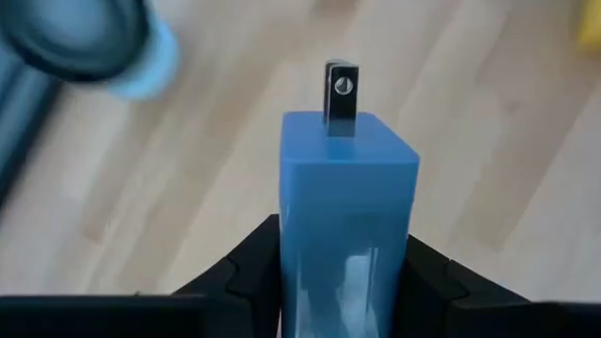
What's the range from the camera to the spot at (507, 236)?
I'd say 306 mm.
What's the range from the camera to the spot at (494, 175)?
I'd say 312 mm.
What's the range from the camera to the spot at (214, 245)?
I'd say 361 mm.
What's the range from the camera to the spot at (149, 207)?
I'd say 380 mm.
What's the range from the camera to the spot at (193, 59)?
I'd say 384 mm.
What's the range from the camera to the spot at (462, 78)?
I'd say 325 mm.
